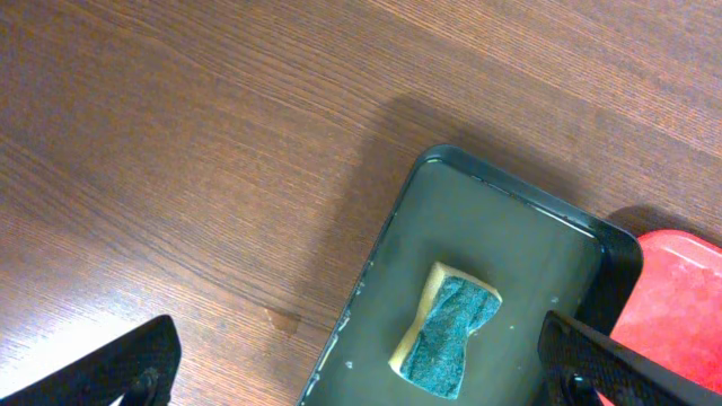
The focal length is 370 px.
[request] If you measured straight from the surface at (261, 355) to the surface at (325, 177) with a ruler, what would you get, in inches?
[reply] ~6.3 inches
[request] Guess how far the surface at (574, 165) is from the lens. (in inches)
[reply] It's 12.2 inches away.
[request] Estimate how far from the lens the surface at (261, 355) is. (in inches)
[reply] Roughly 12.1 inches.
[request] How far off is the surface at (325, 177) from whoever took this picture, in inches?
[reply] The camera is 12.1 inches from the surface at (325, 177).
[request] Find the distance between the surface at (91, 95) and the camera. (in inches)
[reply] It's 11.9 inches away.
